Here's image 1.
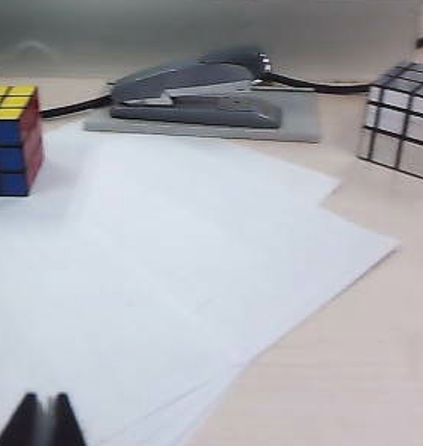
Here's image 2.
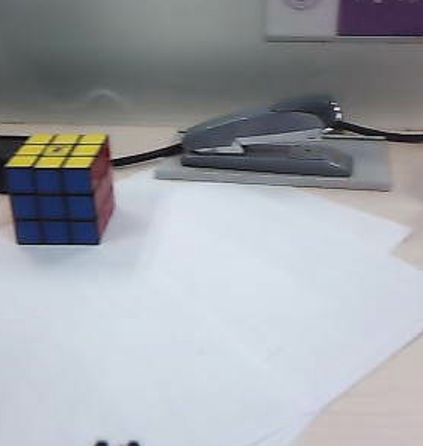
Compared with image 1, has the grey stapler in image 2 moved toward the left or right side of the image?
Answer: right
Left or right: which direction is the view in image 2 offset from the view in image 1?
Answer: left
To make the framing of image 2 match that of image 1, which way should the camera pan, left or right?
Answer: right
